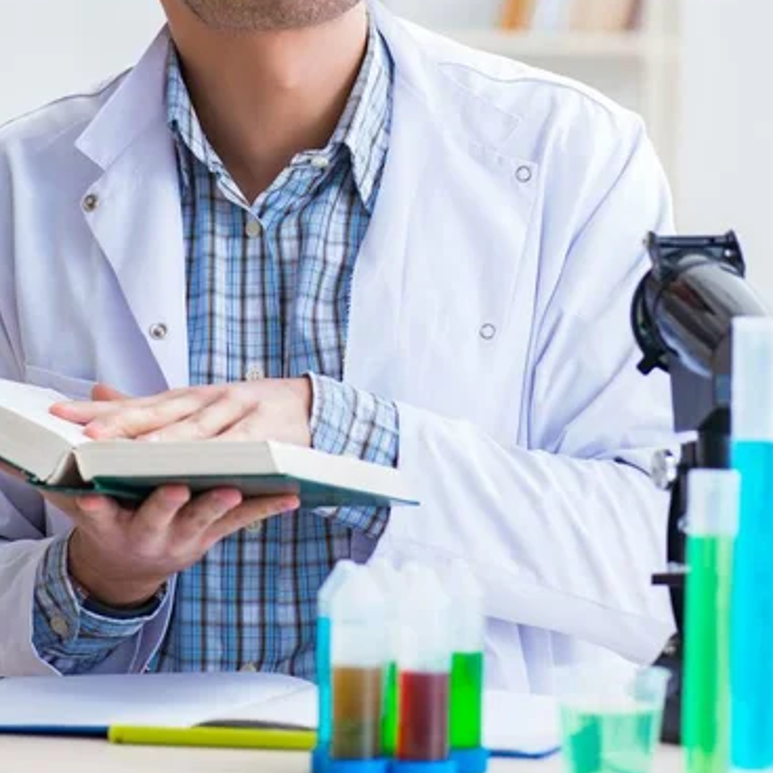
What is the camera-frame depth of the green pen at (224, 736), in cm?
181.4
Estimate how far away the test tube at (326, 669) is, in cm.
172.5
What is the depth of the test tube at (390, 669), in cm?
171.8
